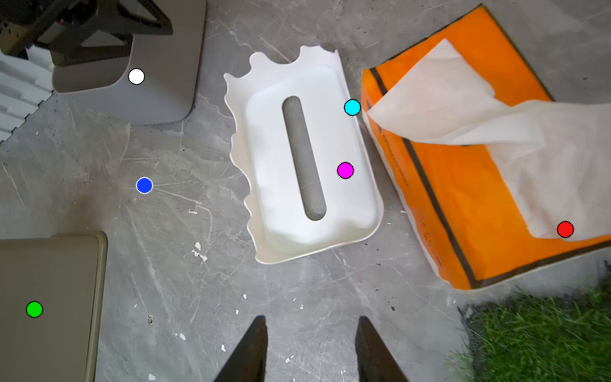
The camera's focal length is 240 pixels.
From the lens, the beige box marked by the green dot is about 274 millimetres away.
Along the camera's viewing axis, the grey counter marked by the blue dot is 330 millimetres out.
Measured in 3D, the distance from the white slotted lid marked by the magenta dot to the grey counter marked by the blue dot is 278 millimetres.
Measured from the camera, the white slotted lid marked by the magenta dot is 250 millimetres away.
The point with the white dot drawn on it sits 252 millimetres from the camera.
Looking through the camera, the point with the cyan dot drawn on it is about 254 millimetres away.
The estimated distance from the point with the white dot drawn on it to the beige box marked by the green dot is 275 millimetres.
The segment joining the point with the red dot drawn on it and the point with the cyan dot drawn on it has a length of 187 millimetres.
